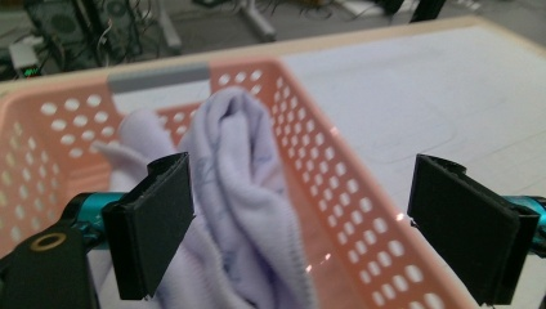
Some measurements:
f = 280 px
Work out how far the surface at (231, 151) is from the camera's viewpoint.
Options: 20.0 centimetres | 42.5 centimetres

20.0 centimetres

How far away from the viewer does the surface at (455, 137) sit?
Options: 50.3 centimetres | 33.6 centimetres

33.6 centimetres

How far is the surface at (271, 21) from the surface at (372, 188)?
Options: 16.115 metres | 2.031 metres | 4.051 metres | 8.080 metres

2.031 metres

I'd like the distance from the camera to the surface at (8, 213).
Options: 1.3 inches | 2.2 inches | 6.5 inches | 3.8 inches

6.5 inches

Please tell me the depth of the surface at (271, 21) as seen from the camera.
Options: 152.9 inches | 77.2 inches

77.2 inches

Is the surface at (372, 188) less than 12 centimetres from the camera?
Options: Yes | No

No

